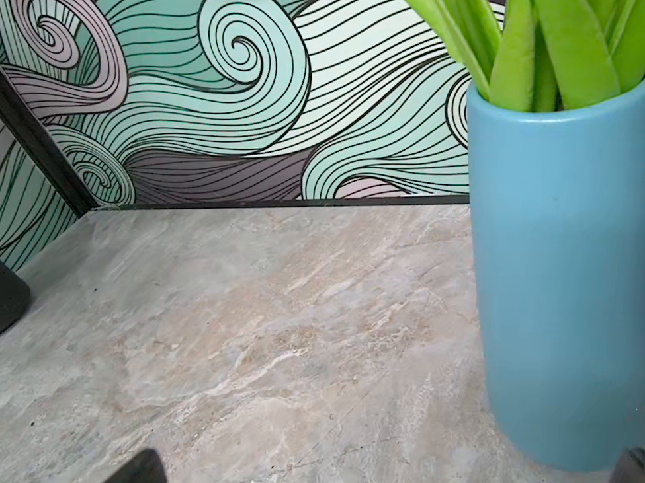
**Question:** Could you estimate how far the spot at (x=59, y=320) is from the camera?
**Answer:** 23.2 inches

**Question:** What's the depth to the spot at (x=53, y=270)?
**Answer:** 27.4 inches

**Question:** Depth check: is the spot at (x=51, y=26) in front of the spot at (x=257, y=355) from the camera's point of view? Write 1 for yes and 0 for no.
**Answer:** 0

